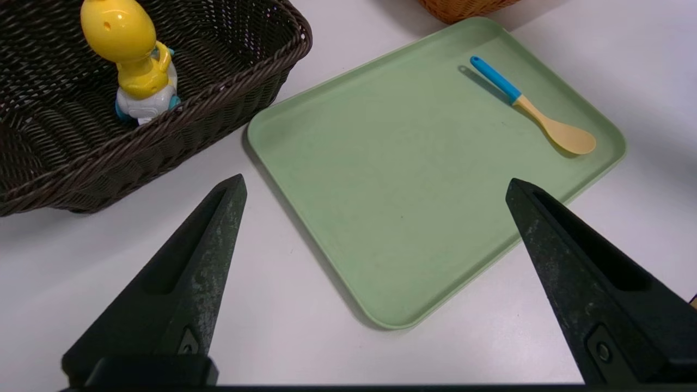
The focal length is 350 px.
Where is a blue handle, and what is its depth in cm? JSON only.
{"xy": [480, 64], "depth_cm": 43.3}
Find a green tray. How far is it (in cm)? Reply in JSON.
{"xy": [395, 148], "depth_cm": 39.2}
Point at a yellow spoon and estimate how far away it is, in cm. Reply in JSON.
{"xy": [569, 136], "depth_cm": 41.2}
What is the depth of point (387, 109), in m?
0.41
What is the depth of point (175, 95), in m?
0.36
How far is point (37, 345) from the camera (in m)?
0.28
